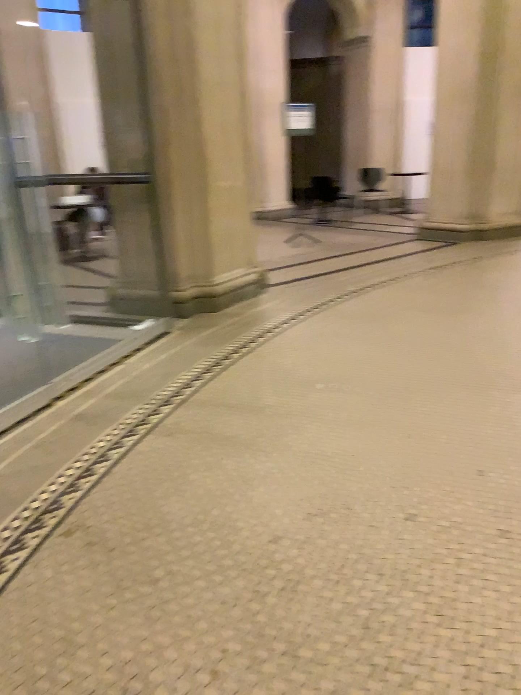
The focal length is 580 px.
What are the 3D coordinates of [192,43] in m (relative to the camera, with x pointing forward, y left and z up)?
(4.48, 0.52, 2.30)

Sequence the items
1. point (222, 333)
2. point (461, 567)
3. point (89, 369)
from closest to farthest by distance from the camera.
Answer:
1. point (461, 567)
2. point (89, 369)
3. point (222, 333)

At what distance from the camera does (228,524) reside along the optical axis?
2133 millimetres

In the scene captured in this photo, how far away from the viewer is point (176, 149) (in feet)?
15.1

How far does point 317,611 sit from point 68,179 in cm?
376

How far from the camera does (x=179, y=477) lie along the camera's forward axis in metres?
2.44

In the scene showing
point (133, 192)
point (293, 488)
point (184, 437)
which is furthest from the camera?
point (133, 192)

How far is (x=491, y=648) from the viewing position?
158 cm

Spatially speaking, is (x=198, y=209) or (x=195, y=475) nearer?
(x=195, y=475)

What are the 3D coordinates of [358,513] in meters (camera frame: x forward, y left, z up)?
(2.16, -0.37, -0.65)

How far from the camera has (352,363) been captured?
3590 mm

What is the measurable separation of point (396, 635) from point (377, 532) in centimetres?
45

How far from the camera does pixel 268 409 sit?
3.03 metres

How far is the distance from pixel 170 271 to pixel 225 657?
3.59m

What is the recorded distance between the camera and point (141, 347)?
4.03 m

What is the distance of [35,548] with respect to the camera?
204 centimetres

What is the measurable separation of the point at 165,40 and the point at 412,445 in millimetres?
3513

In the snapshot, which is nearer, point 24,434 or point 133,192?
point 24,434

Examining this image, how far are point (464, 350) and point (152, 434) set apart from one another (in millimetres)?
2122

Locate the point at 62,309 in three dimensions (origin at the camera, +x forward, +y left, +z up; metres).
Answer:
(4.82, 1.65, 0.25)

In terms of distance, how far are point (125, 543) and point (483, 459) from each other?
5.01 feet

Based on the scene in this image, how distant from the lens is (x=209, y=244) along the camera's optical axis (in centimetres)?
499
